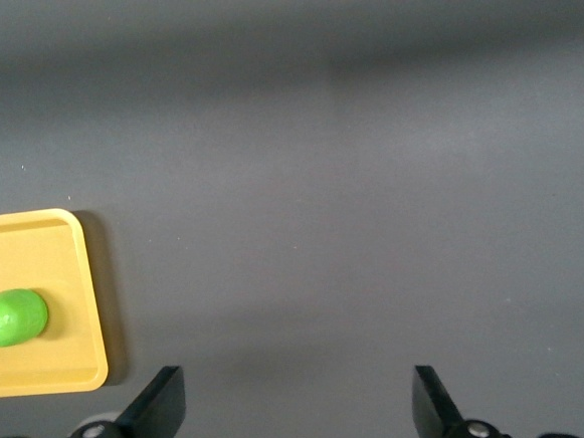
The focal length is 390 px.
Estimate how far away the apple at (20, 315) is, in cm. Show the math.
Real size ≈ 7.4 cm
Edge pixels: (20, 289), (20, 343)
Size in the image = 343 − 289 = 54 px
Distance = focal length × real size / size in the image = 390 × 7.4 / 54 = 53.4 cm
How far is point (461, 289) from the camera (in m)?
0.52
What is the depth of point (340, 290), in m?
0.53
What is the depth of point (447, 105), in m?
0.49
